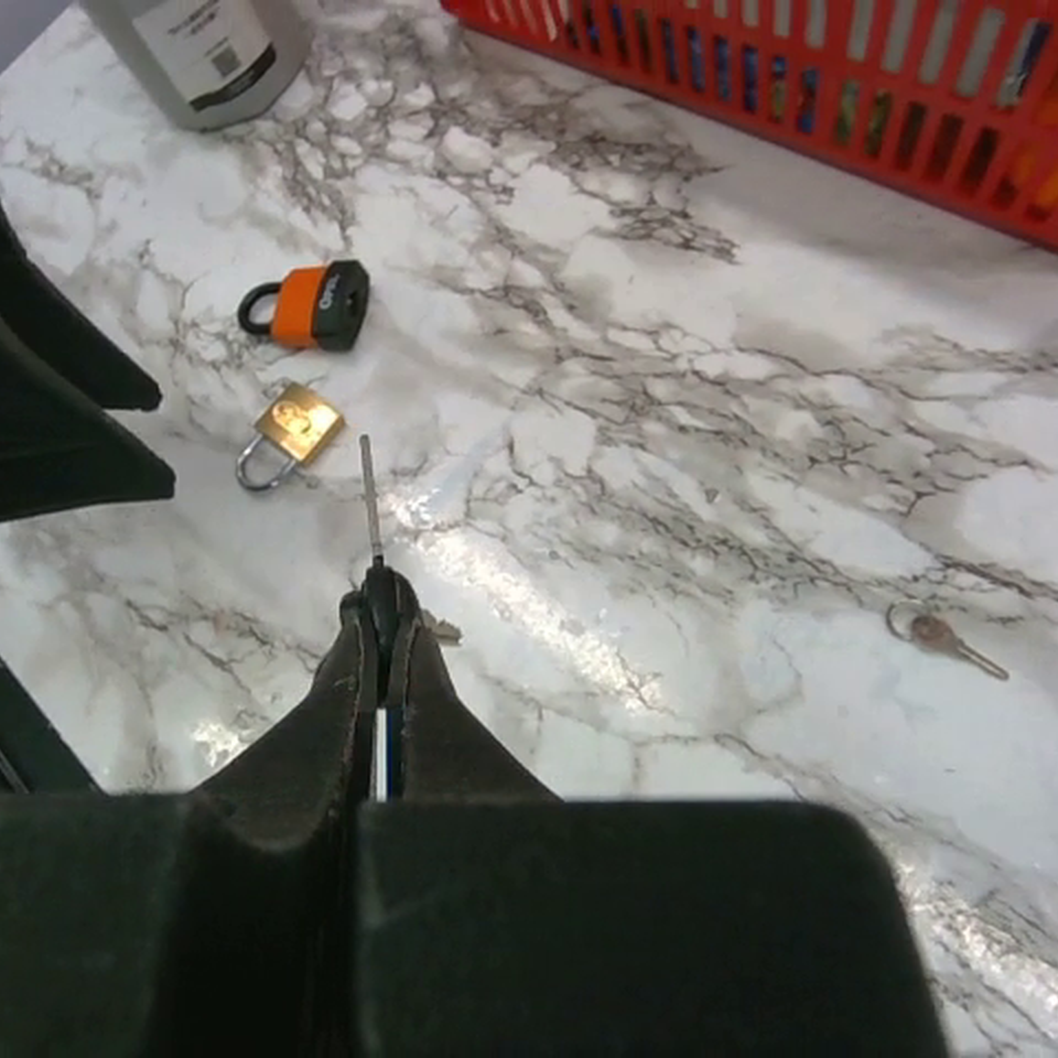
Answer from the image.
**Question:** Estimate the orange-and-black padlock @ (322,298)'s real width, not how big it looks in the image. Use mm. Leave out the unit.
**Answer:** 40

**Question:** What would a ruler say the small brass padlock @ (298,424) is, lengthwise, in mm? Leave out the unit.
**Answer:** 59

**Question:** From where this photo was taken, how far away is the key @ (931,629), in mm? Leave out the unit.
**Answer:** 320

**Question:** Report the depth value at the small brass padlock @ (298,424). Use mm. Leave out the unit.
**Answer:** 426

